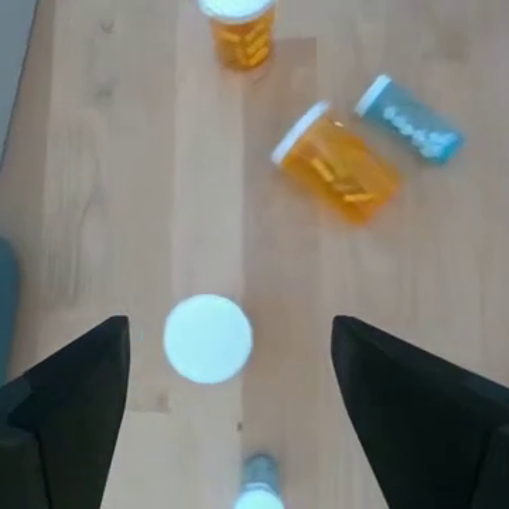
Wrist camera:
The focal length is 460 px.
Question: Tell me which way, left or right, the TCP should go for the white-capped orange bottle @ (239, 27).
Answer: Right

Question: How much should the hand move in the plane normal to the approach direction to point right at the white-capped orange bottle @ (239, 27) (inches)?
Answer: 0.6 in to the right / 3.6 in up

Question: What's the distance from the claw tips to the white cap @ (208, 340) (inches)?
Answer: About 4.8 in

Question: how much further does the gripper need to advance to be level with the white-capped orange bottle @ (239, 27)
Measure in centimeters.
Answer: About 19.0 cm

